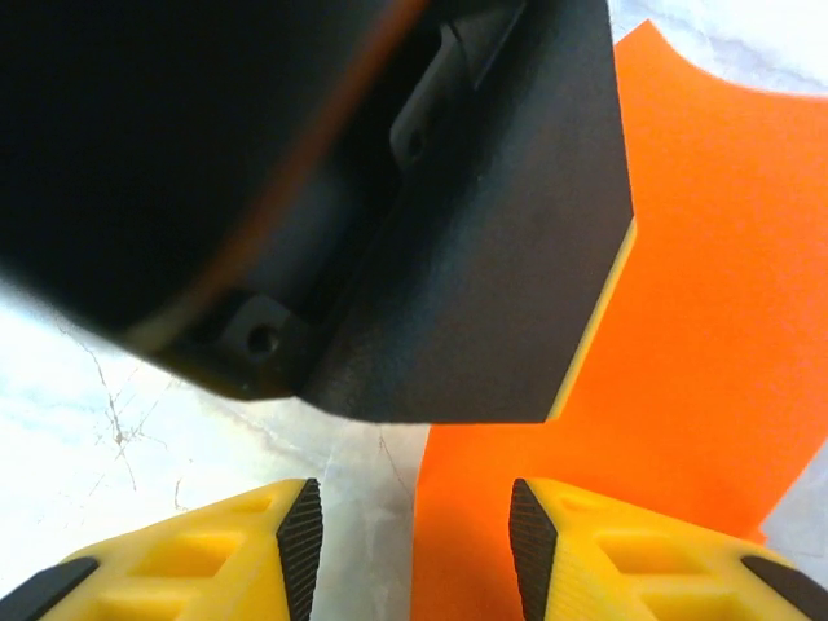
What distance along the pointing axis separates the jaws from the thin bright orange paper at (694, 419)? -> 2.6 cm from the fingertips.
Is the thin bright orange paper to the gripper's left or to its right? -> I'm going with right.
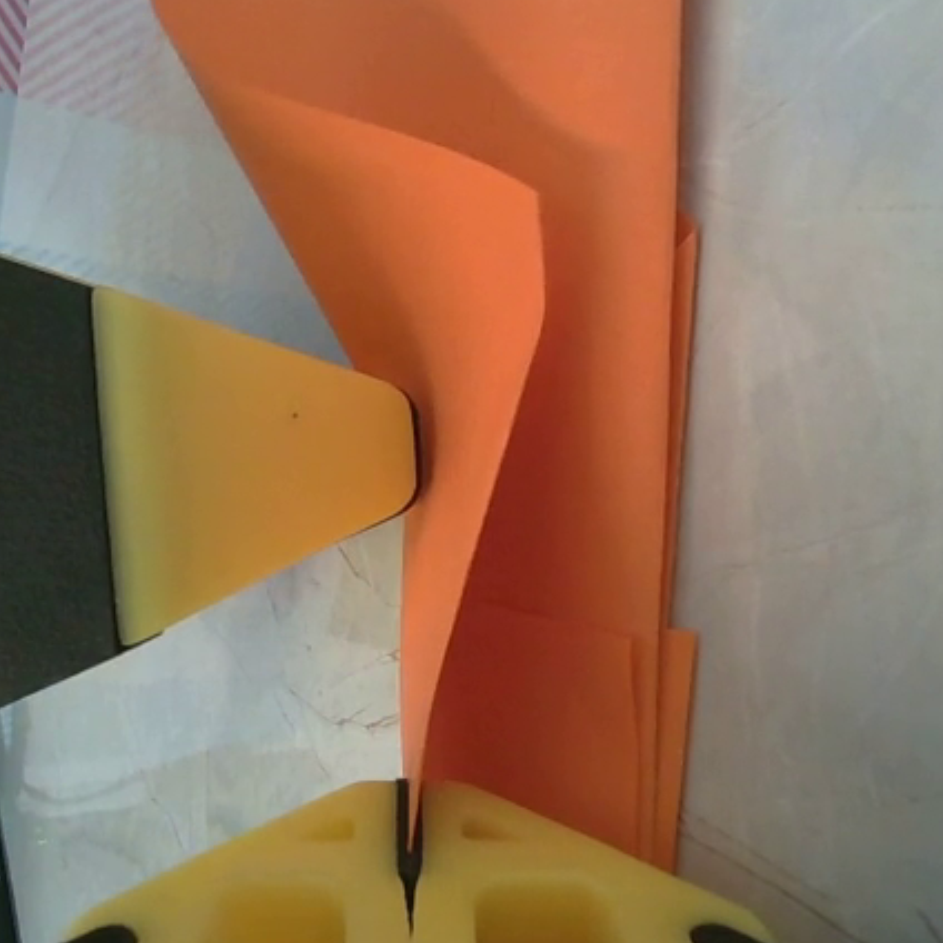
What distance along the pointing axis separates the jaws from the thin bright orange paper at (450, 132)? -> 4.6 cm from the fingertips.
